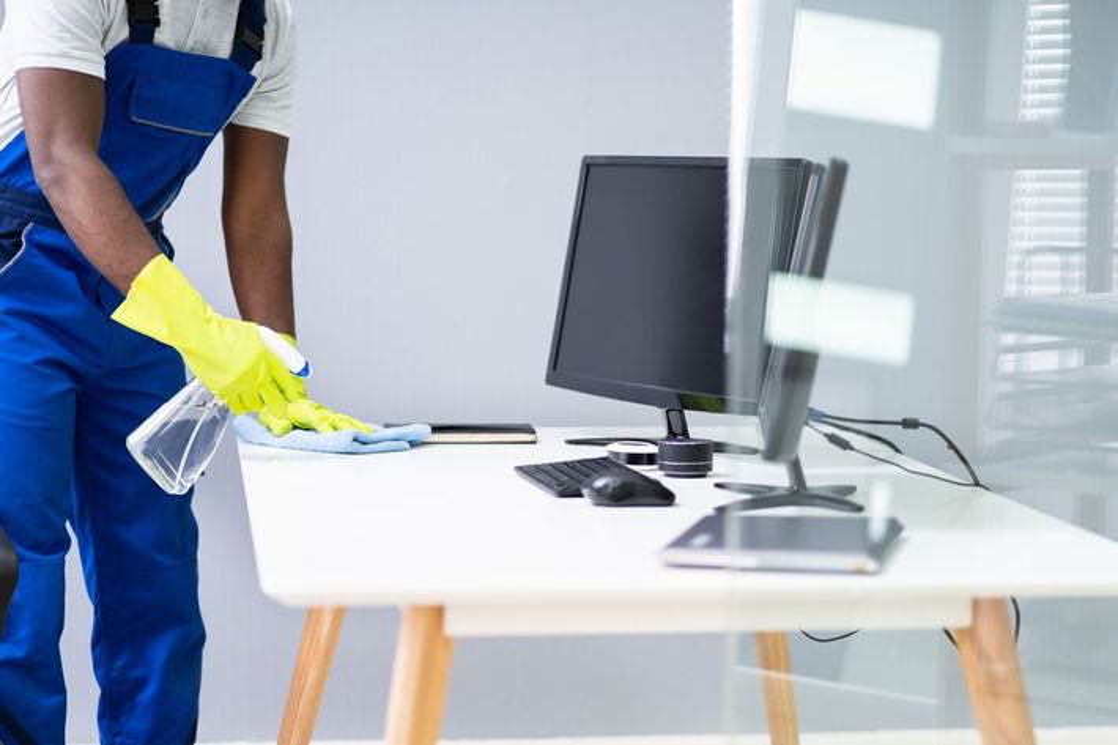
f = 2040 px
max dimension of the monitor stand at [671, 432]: 0.3 m
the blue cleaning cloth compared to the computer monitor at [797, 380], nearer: the computer monitor
